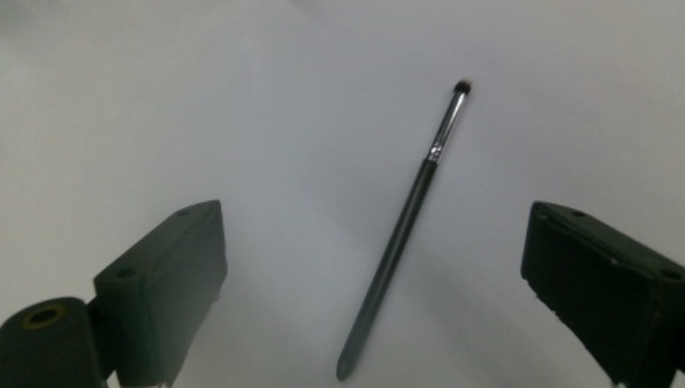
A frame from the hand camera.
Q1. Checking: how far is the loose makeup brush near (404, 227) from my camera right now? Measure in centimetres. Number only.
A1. 15.8

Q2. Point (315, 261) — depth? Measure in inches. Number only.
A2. 6.4

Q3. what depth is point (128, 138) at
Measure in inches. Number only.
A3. 7.9

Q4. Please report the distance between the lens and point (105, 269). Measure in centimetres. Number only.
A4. 6.4

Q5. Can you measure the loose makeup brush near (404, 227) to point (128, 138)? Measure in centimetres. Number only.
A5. 16.3

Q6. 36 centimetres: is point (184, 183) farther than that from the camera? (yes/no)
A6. no

